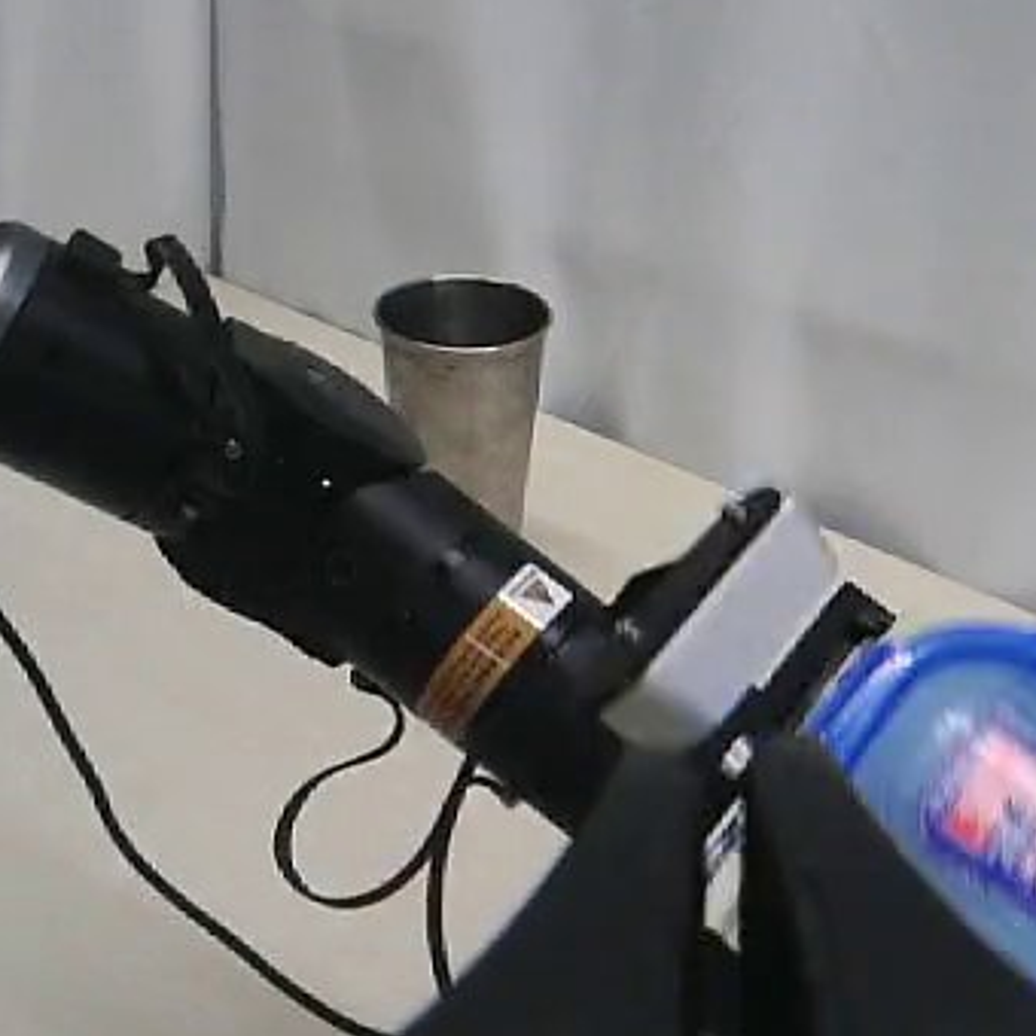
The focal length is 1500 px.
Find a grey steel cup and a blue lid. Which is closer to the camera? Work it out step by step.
Grey steel cup: pixel (461, 333), depth ≈ 79.8 cm
Blue lid: pixel (1028, 781), depth ≈ 32.5 cm
Compare the depths: 32.5 < 79.8
Closer: blue lid
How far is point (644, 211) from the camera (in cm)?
88.9
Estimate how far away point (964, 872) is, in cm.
31.6
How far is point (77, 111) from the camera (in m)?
0.97
